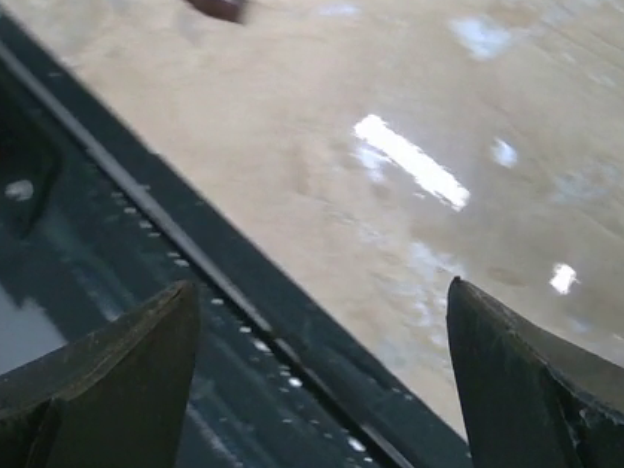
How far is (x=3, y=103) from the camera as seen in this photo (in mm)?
395

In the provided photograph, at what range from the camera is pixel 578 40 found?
0.21 metres

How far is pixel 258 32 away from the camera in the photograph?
0.29 metres

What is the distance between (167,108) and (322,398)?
0.581ft

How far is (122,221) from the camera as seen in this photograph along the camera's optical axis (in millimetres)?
351

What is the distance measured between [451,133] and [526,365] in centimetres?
16.3

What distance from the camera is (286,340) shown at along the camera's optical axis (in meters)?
0.30

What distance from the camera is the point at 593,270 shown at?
0.21 meters

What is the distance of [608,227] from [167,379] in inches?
6.61

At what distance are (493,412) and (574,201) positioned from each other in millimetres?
134

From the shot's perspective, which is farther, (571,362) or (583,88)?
(583,88)

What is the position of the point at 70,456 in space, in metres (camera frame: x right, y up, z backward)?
(-0.031, -0.029, -0.076)

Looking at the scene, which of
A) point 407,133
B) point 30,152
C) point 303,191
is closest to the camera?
point 407,133

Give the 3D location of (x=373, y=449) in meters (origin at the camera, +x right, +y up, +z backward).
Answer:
(0.029, -0.100, -0.274)

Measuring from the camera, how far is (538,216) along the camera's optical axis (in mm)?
224

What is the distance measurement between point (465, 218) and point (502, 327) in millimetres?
139

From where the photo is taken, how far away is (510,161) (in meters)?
0.23

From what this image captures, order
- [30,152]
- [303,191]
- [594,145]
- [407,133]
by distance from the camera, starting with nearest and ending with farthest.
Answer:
[594,145], [407,133], [303,191], [30,152]

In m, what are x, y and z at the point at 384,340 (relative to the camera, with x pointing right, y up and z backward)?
(0.033, -0.048, -0.266)

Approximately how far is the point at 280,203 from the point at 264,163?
0.072 feet

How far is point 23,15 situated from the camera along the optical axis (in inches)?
15.43

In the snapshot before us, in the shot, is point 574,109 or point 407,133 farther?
point 407,133

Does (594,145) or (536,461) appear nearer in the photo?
(536,461)
